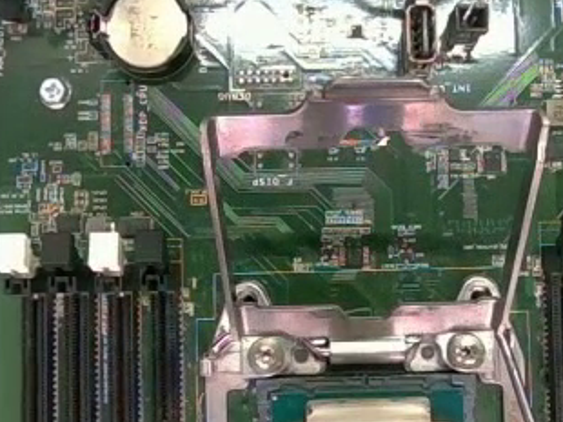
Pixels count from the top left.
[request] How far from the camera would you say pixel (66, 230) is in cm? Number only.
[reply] 17.8
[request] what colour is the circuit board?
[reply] green
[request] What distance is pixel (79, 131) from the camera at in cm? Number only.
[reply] 18.0
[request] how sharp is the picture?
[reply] it's a bit soft and low-res, so the small printed text is hard to read.
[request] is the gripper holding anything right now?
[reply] no, no gripper in view
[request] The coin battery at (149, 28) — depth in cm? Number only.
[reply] 17.5
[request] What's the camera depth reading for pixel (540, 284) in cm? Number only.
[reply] 16.9
